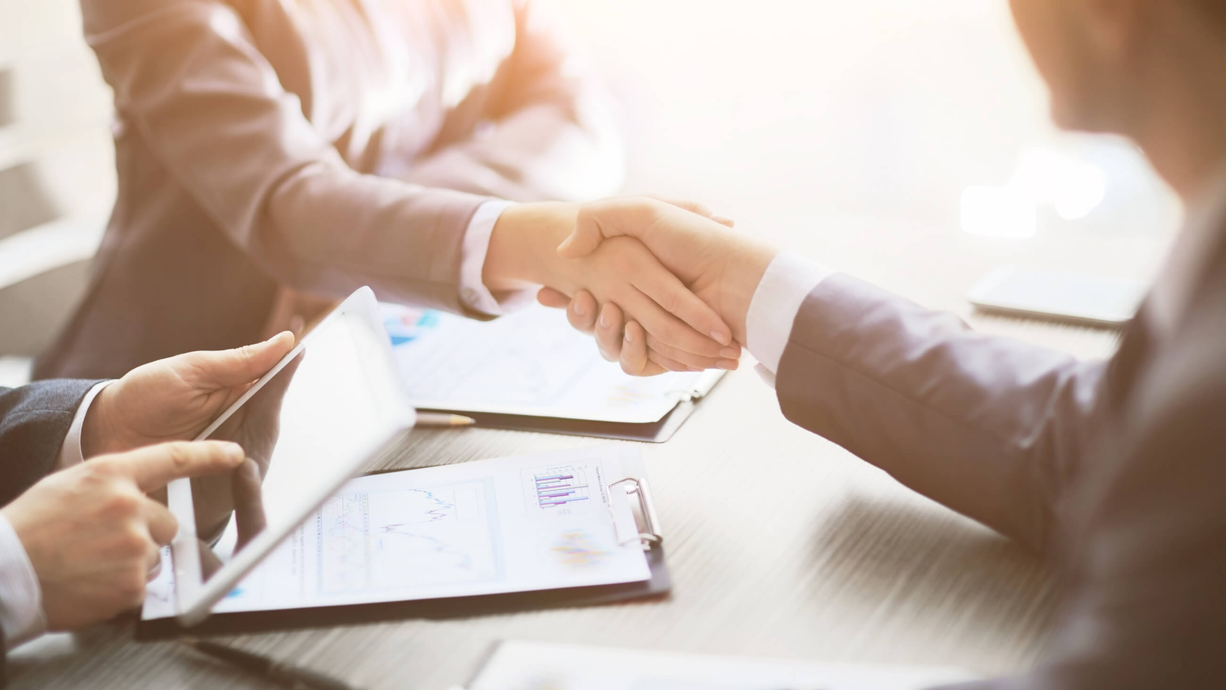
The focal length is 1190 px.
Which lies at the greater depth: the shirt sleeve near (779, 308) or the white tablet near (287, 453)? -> Farther: the shirt sleeve
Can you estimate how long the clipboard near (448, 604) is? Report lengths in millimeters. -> Around 303 millimetres, longest side.
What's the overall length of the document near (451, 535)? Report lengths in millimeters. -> It's 295 millimetres long.
